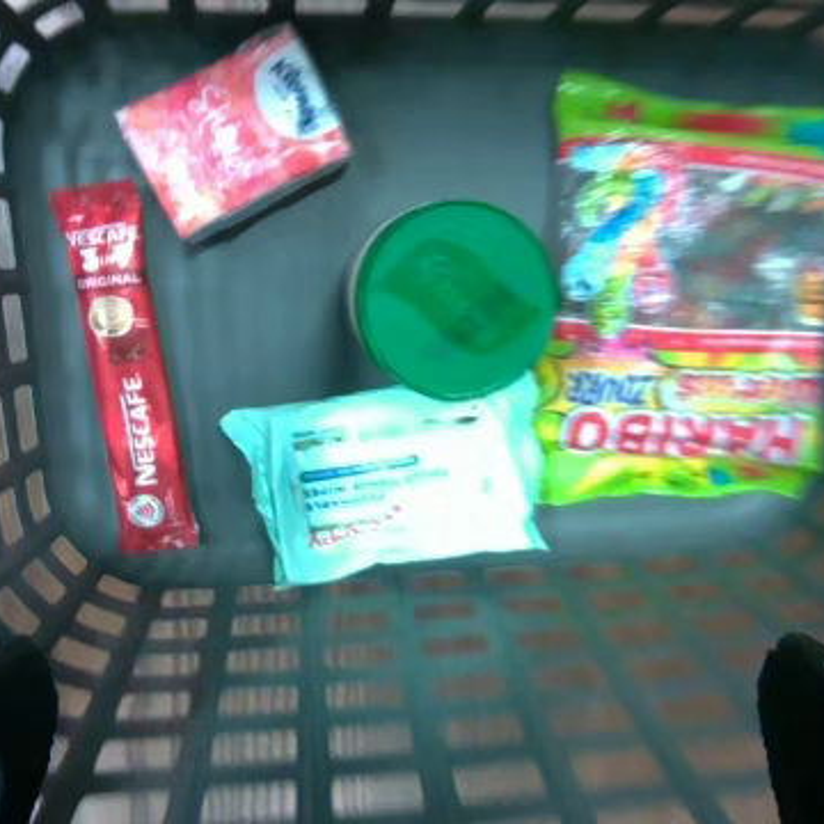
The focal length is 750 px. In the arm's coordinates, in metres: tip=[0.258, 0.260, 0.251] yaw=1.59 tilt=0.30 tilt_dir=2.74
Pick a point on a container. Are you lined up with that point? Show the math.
Container: pixel (452, 278)
Where the gripper would land: (346, 400)
Error right in the image ≈ 0.031 m
Error up in the image ≈ 0.050 m
Image right, in the arm's axes = (cos(yaw), sin(yaw)) = (cos(1.59), sin(1.59)) = (-0.019, 1.000)
Image up, in the arm's axes = (-sin(yaw), cos(yaw)) = (-1.000, -0.019)
Move = error right × image right + error up × image up = 0.031 × (-0.019, 1.000) + 0.050 × (-1.000, -0.019) = (-0.051, 0.030) m
New position = tip + move = (0.258, 0.260) + (-0.051, 0.030) = (0.207, 0.290) m
Length of the move = √((-0.051)² + 0.030²) = 0.059 m
Lined up (within 0.02 m)? 0.059 ≥ 0.02, so no
